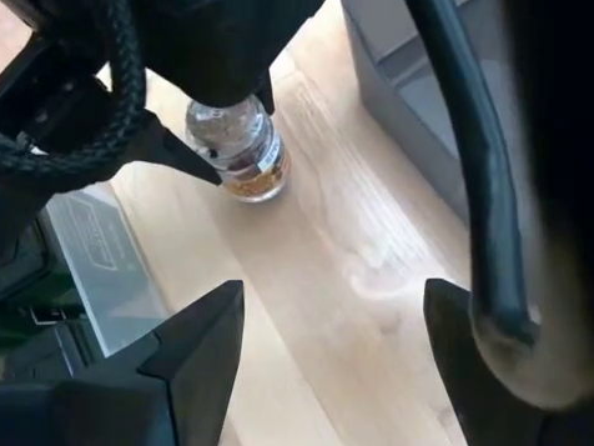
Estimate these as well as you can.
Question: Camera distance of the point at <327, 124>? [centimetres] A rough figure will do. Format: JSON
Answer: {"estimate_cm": 24}

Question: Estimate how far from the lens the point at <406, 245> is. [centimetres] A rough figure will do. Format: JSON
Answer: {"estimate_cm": 22}

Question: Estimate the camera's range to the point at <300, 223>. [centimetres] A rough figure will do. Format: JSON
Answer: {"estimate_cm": 23}

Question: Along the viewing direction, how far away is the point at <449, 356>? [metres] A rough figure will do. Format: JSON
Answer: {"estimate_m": 0.09}

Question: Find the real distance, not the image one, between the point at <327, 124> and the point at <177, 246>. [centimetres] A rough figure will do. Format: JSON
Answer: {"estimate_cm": 12}

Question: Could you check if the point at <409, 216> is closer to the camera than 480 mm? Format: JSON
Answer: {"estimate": true}

